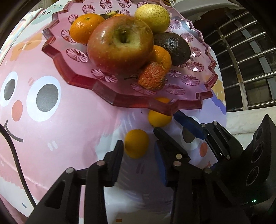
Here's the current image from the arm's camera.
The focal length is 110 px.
greater camera distance (the pink cartoon-print cloth near (51, 131), the apple near (119, 45)) ... the pink cartoon-print cloth
the point at (73, 98) depth estimate ... 122mm
the point at (112, 62) depth ... 75mm
